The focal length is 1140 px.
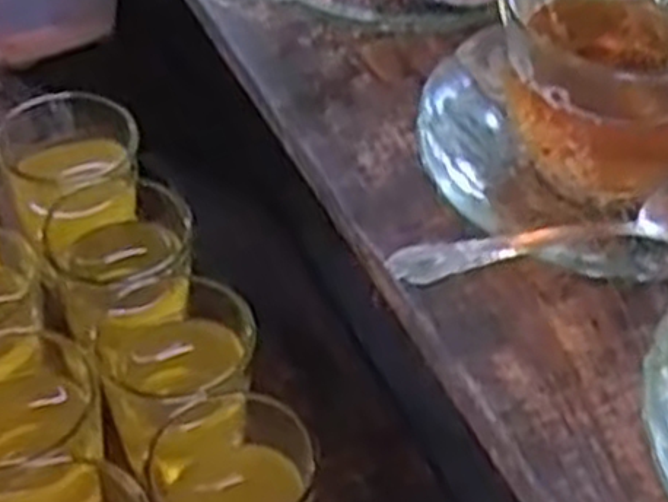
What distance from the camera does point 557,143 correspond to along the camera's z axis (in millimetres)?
362

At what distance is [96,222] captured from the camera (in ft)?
1.681

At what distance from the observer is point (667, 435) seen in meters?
0.314

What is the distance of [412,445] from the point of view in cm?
50.6

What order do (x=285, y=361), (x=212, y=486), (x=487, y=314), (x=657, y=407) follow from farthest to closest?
(x=285, y=361) > (x=212, y=486) > (x=487, y=314) > (x=657, y=407)

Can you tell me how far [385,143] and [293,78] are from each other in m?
0.049

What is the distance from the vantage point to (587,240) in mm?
371

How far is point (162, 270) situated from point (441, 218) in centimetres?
13.7

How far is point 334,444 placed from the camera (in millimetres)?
512

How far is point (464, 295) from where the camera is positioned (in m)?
0.370

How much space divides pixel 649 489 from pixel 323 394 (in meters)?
0.230

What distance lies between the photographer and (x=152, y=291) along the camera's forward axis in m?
0.473

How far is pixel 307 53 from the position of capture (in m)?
0.452

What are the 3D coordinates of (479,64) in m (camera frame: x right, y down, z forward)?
(0.056, -0.071, 0.432)

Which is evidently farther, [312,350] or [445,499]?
[312,350]

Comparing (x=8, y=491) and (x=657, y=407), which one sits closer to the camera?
(x=657, y=407)

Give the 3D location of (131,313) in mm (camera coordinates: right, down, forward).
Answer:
(-81, 25, 472)

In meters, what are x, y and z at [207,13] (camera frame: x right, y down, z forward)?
(-0.049, -0.093, 0.450)

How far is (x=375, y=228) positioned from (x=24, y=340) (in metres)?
0.152

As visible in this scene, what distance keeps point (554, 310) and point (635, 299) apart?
26 millimetres

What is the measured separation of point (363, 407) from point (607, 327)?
185 mm

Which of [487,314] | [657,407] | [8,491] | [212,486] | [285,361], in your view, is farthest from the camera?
[285,361]
